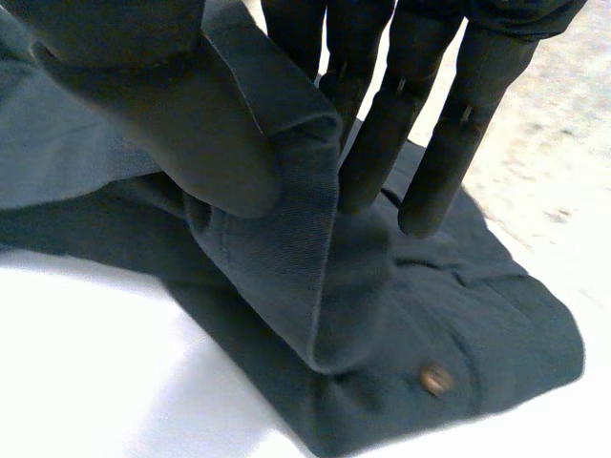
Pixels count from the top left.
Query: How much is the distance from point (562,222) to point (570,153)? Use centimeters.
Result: 10.8 centimeters.
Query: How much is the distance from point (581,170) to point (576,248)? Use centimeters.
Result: 12.2 centimeters.
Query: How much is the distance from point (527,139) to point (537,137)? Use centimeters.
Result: 1.3 centimeters.
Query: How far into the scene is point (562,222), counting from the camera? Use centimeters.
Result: 58.6 centimeters.
